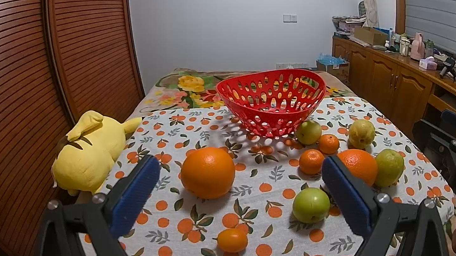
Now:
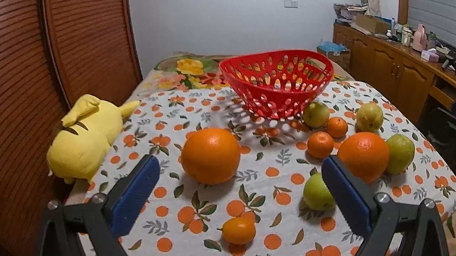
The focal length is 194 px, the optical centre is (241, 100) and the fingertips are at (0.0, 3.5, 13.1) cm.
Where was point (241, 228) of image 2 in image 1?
[234, 238]
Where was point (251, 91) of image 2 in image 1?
[246, 112]
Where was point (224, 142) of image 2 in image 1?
[220, 160]
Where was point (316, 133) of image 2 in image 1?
[308, 150]
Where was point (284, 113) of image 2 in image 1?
[278, 132]
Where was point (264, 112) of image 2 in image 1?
[259, 131]
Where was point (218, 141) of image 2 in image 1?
[214, 160]
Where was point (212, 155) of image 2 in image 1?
[209, 171]
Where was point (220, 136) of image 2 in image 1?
[216, 155]
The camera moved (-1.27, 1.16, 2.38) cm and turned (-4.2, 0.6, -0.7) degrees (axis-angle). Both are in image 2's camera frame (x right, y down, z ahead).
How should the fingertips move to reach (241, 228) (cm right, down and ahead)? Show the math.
Match in image 1: (234, 238)
Lens distortion: too large to triangulate
Estimated depth ≈ 17.5 cm
Right of the camera ≈ 0.0 cm
Down from the camera ≈ 13.8 cm
From the fingertips = (right, down, depth) − fingertips = (0.0, 13.8, 17.5) − (0.0, 3.5, 13.1) = (0.0, 10.3, 4.4) cm
Between the fingers? no
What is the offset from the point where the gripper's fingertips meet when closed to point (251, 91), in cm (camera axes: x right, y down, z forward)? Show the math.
Match in image 1: (246, 112)
Lens distortion: small
With the camera's turn undone = (246, 112) rotated by (4.2, -0.6, 0.7) degrees = (244, 98)
Disparity in x = 244 − 251 = -7 px, too small to triangulate
Estimated depth ≈ 32.3 cm
Right of the camera = (x − centre x) × depth ÷ focal length = (251 − 241) × 32.3 ÷ 194 = 1.7 cm
Down from the camera = (y − centre y) × depth ÷ focal length = (91 − 100) × 32.3 ÷ 194 = -1.5 cm
From the fingertips = (right, down, depth) − fingertips = (1.7, -1.5, 32.3) − (0.0, 3.5, 13.1) = (1.7, -5.0, 19.2) cm
Between the fingers? no
